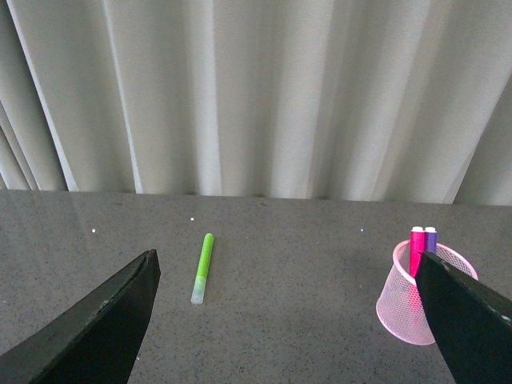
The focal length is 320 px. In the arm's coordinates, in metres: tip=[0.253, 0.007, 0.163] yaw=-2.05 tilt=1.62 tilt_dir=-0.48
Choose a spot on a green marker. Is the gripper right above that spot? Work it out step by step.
Green marker: at (203, 268)
Where the gripper would land: below the image
Gap right in the image ≈ -0.078 m
Gap up in the image ≈ 0.287 m
Image right, in the arm's axes = (cos(yaw), sin(yaw)) = (cos(-2.05), sin(-2.05)) = (-0.461, -0.887)
Image up, in the arm's axes = (-sin(yaw), cos(yaw)) = (0.887, -0.461)
Move = gap right × image right + gap up × image up = -0.078 × (-0.461, -0.887) + 0.287 × (0.887, -0.461) = (0.291, -0.063) m
New position = tip + move = (0.253, 0.007) + (0.291, -0.063) = (0.544, -0.056) m
Distance to move = √(0.291² + (-0.063)²) = 0.298 m
Lined up (within 0.02 m)? 0.298 ≥ 0.02, so no
